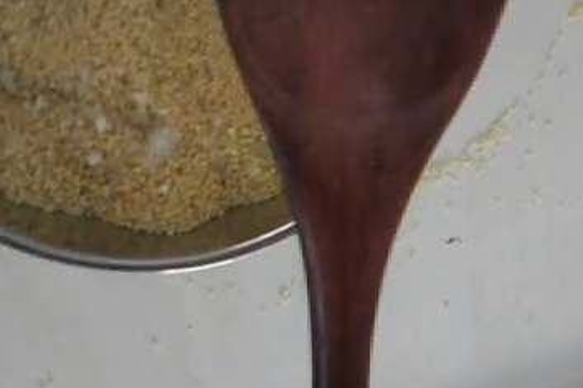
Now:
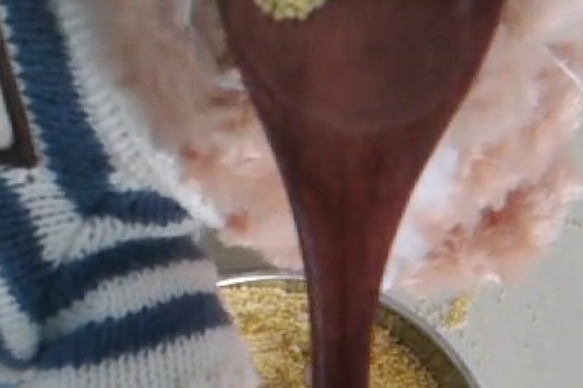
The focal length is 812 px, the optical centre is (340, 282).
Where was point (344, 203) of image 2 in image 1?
moved
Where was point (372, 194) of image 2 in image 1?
moved
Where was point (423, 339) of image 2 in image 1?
out of view
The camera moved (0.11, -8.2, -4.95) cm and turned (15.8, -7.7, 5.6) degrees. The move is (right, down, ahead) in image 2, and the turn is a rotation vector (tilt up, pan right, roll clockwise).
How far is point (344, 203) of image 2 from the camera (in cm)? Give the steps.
Match in image 1: it moved, so can't triangulate
Estimated depth ≈ 10.3 cm
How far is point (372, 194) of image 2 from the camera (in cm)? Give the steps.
Match in image 1: it moved, so can't triangulate
Estimated depth ≈ 10.3 cm
